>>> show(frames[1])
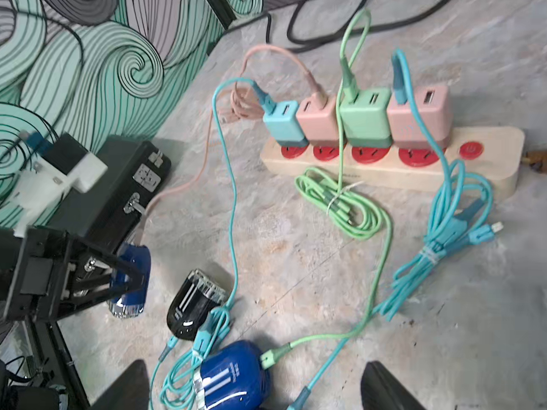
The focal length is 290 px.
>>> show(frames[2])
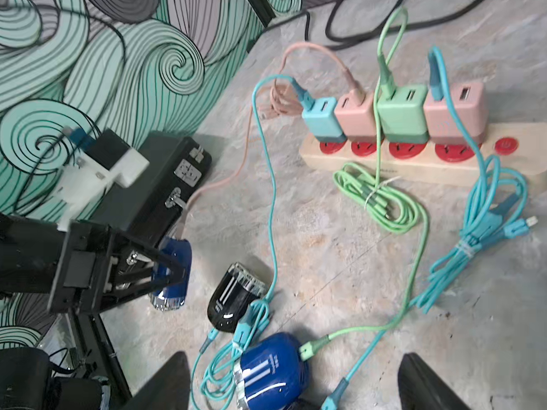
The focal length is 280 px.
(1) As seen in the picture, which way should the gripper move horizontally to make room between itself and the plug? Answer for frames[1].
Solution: left
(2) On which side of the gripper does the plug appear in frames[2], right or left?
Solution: right
